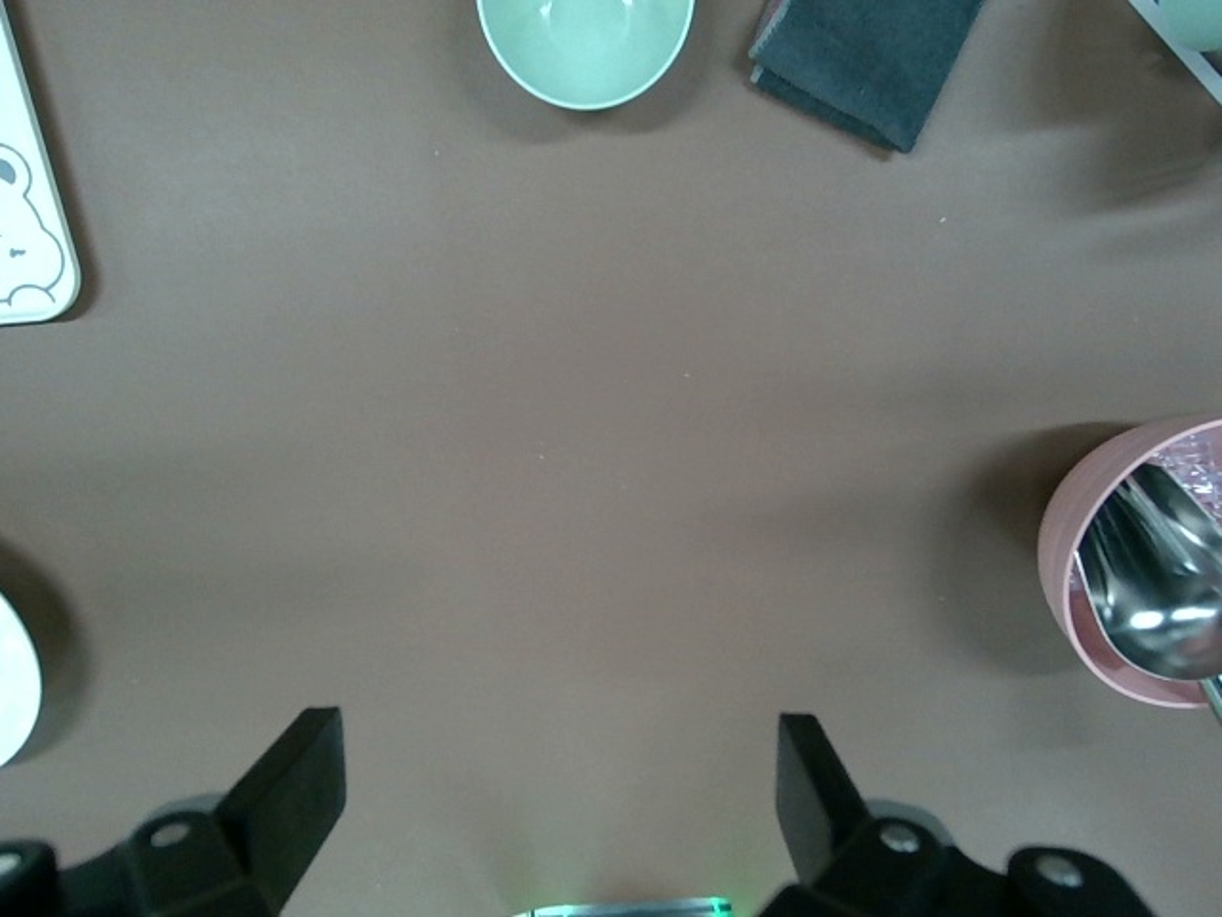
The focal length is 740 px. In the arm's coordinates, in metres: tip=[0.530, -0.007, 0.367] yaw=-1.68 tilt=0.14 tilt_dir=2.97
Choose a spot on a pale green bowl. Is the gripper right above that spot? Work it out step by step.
Pale green bowl: at (583, 56)
Spot straight below the gripper: (599, 415)
Error right in the picture ~ -0.007 m
Error up in the picture ~ 0.227 m
Picture right, in the arm's axes = (cos(yaw), sin(yaw)) = (cos(-1.68), sin(-1.68)) = (-0.109, -0.994)
Picture up, in the arm's axes = (-sin(yaw), cos(yaw)) = (0.994, -0.109)
Move = error right * picture right + error up * picture up = -0.007 * (-0.109, -0.994) + 0.227 * (0.994, -0.109) = (0.226, -0.018) m
New position = tip + move = (0.530, -0.007) + (0.226, -0.018) = (0.756, -0.025) m
Distance to move = sqrt(0.226**2 + (-0.018)**2) = 0.227 m
Lined up (within 0.02 m)? 0.227 >= 0.02, so no
